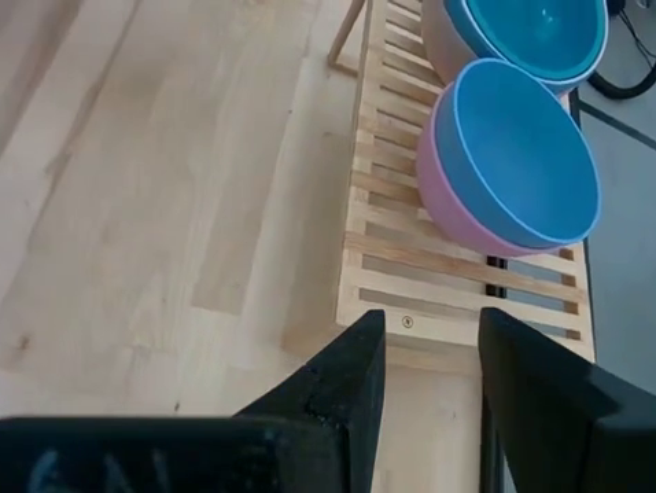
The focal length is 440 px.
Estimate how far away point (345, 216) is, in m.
0.342
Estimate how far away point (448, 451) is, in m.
0.494
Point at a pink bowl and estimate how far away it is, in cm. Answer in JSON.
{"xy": [450, 55], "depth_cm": 37.6}
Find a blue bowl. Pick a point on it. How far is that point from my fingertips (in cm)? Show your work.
Where the fingertips would meet: pixel (431, 325), depth ≈ 10.9 cm
Blue bowl: pixel (509, 139), depth ≈ 36.2 cm
Ahead = object depth - fingertip depth = 36.2 - 10.9 = 25.3 cm
Right of the fingertips ≈ 8.9 cm
Down from the fingertips ≈ -10.9 cm
Total distance = sqrt(ahead^2 + right^2 + down^2) = sqrt(25.3^2 + 8.9^2 + (-10.9)^2) = 29.0 cm
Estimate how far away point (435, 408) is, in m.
0.503
